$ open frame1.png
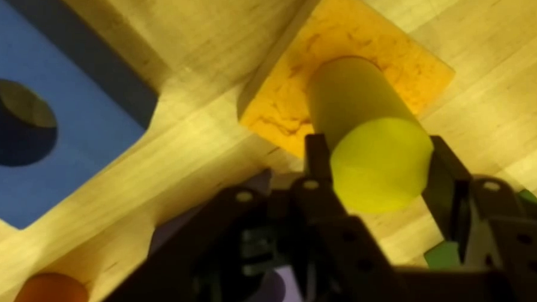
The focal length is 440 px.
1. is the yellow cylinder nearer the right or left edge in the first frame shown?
Right
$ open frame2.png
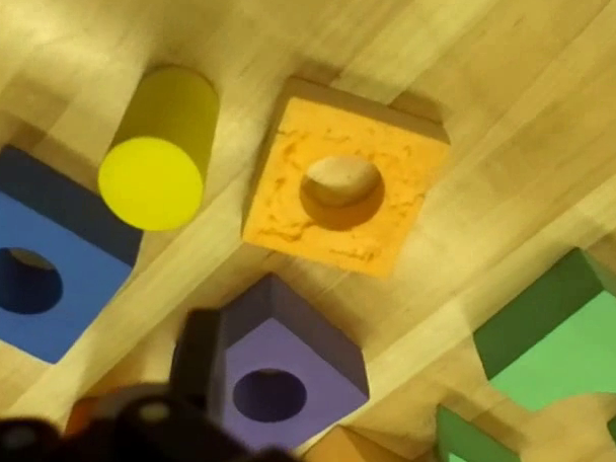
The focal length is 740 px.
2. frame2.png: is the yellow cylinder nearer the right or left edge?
Left
